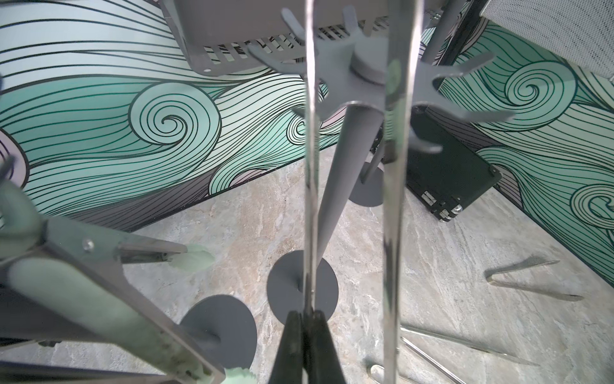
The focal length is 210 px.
From the look of it, the spot at <541, 297> is 45.6 cm from the camera.
The range from the camera to the spot at <104, 262> is 8.1 cm.
The actual distance between the spot at <181, 81> and the spot at <417, 368> is close to 59.7 cm.
